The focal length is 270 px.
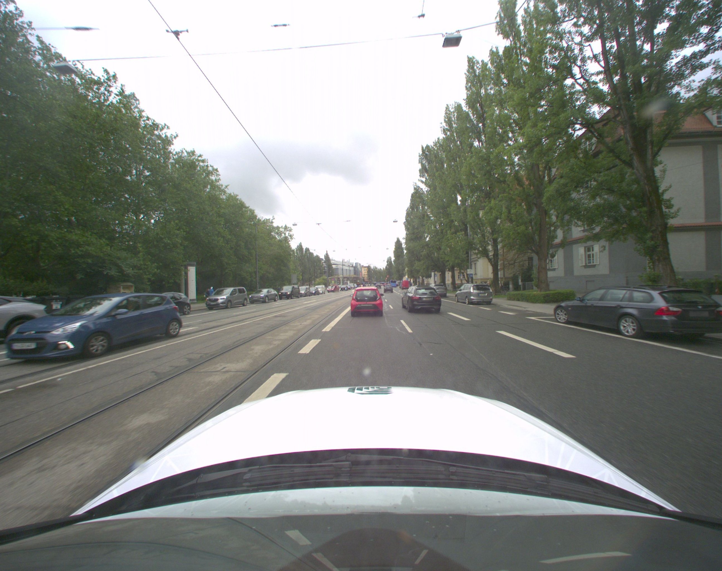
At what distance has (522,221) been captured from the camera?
18.9 m

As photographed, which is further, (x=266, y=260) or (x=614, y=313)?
(x=266, y=260)

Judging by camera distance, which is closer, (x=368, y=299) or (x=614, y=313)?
(x=614, y=313)

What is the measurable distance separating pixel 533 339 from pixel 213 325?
11901 mm

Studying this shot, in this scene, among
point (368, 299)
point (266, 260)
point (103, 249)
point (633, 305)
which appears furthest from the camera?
point (266, 260)

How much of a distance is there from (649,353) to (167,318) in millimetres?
12697

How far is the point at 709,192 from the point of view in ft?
66.8

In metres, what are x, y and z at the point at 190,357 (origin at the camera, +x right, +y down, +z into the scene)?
(-3.91, 1.61, 6.02)

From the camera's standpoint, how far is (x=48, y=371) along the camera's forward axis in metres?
5.33

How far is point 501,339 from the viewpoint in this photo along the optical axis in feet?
24.4

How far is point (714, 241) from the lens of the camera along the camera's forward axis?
20398 millimetres

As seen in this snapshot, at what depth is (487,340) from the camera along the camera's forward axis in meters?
7.24

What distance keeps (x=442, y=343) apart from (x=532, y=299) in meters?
15.8

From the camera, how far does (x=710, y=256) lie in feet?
66.9

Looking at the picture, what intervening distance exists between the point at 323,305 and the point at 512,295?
15342mm

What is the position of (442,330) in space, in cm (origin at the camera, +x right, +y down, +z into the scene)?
(254, 153, 900)

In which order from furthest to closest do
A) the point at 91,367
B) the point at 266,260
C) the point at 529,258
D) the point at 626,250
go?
the point at 266,260, the point at 529,258, the point at 626,250, the point at 91,367

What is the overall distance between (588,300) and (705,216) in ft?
72.4

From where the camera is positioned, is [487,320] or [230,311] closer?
[487,320]

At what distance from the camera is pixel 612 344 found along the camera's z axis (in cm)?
670

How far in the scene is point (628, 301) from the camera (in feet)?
25.2

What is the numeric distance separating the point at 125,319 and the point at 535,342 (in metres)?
10.8

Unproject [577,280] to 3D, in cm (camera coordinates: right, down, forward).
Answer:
(2057, -34, 2634)
